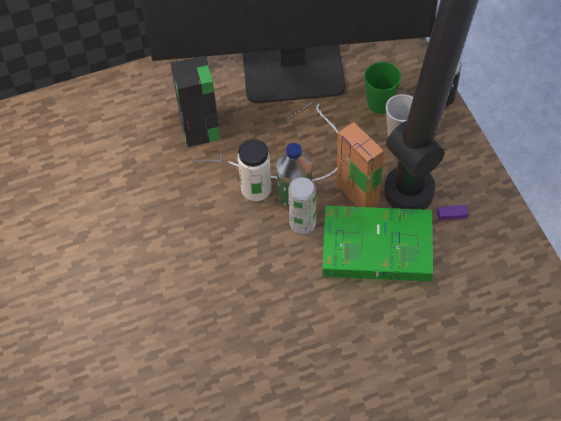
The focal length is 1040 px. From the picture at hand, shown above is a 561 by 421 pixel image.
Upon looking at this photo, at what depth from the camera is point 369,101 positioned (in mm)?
2237

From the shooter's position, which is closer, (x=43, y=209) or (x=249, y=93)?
(x=43, y=209)

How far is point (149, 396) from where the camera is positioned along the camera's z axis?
191.6 centimetres

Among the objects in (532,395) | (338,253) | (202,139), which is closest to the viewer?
(532,395)

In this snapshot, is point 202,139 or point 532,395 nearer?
point 532,395

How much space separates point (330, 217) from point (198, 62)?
0.410m

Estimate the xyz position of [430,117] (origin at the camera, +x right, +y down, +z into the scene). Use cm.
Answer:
(27.5, -16.9, 189.8)

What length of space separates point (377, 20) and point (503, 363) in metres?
0.773

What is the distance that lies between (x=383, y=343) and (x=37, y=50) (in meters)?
1.157

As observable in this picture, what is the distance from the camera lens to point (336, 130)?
2231 mm

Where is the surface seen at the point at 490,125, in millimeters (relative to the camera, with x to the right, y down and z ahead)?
(614, -247, 3030)

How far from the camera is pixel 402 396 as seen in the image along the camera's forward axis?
74.93 inches

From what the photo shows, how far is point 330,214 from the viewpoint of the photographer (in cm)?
208.3

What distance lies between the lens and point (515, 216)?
6.914 ft

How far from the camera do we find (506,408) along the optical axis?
6.188 feet

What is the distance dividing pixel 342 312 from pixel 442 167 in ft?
1.320

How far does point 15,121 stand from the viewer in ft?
7.457
